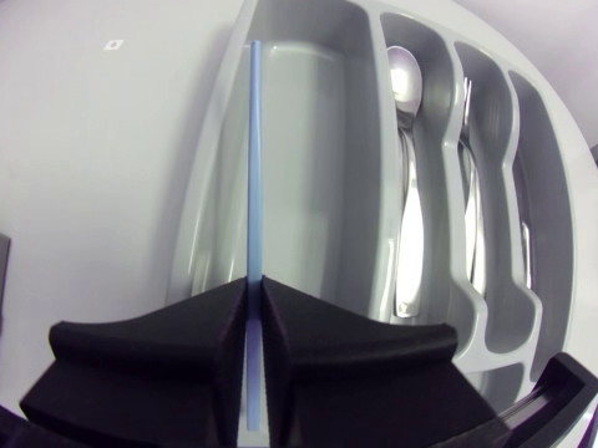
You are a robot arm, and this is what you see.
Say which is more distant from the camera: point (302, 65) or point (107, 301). point (302, 65)
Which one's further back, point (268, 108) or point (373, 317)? point (268, 108)
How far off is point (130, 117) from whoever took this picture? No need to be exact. 17 cm
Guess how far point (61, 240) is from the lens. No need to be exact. 14 cm
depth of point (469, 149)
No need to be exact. 20 cm
